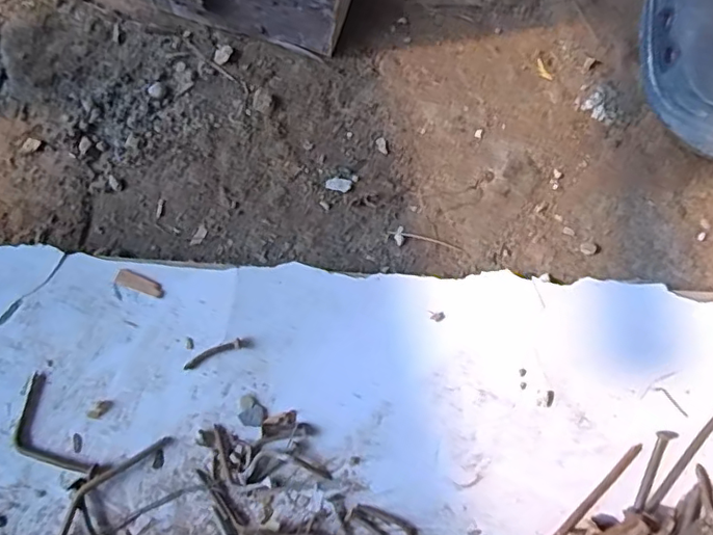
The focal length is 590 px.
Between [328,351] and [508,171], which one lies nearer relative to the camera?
[328,351]

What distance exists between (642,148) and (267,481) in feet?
0.974

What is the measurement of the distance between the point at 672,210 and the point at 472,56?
157 mm

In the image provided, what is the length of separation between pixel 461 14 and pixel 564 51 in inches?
2.85

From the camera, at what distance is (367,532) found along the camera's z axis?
288mm

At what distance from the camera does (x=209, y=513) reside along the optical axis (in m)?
0.286

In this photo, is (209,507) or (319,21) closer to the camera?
(209,507)

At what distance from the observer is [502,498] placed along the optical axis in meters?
0.295

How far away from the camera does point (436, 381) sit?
12.22 inches

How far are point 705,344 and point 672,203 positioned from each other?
0.089m

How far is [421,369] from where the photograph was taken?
0.311 metres

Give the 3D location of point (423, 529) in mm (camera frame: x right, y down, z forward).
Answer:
(33, 130, 291)

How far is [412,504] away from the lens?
29.3cm

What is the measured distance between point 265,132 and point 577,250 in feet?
0.663

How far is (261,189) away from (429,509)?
0.202 meters

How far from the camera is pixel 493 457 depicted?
0.300 meters

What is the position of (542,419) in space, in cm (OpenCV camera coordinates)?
(9.7, 7.9, 30.6)

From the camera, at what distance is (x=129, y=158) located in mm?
357

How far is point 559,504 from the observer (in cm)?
29.4

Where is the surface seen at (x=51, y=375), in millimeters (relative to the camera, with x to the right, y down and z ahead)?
(-153, 54, 295)

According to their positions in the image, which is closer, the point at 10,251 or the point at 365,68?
the point at 10,251
